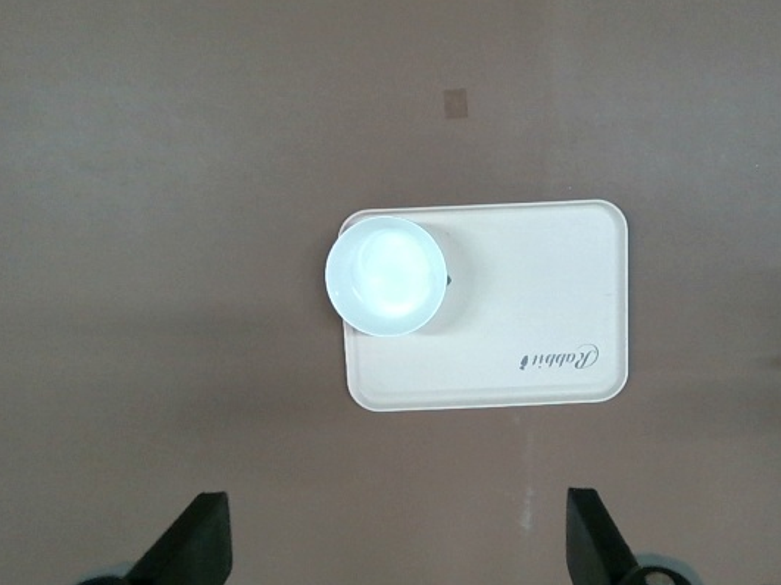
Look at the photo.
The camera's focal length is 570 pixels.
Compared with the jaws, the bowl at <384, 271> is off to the left.
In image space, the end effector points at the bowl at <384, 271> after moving up.
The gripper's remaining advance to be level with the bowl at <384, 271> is 17 in.
